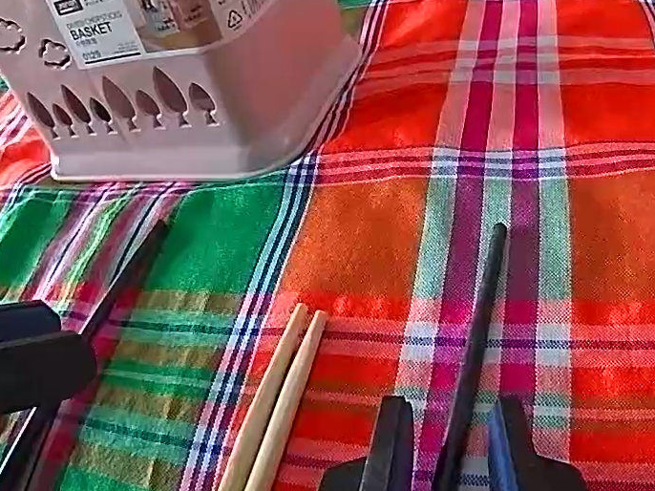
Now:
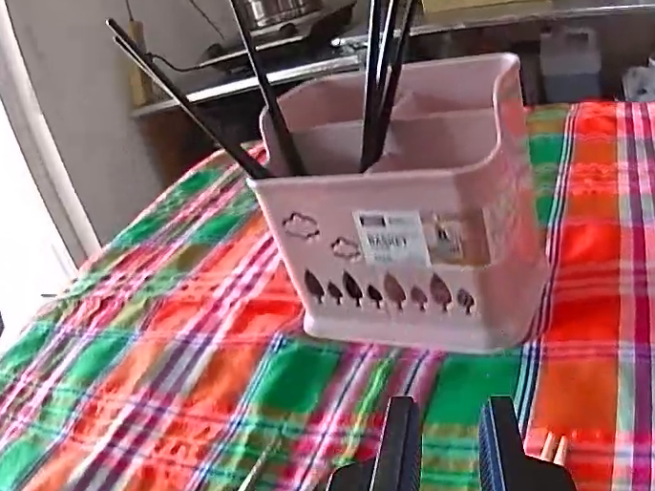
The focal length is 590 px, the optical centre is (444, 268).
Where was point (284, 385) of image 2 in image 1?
[6, 250]
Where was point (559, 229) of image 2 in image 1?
[384, 9]
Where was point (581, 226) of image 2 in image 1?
[413, 3]
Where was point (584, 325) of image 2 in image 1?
[388, 126]
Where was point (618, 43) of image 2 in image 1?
out of view
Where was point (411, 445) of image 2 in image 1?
on the gripper
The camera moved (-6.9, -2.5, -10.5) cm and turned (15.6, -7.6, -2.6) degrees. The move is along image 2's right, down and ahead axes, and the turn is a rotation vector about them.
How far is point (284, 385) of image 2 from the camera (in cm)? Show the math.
Same point in image 1: (6, 250)
Lens distortion: too large to triangulate
Depth ≈ 32.9 cm
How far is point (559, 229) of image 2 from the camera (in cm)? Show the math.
Same point in image 1: (384, 9)
Lens distortion: too large to triangulate
Depth ≈ 40.9 cm
